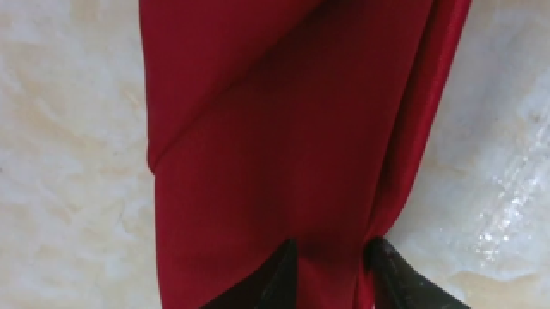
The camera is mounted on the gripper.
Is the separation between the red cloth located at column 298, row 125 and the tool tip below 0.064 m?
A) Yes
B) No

A)

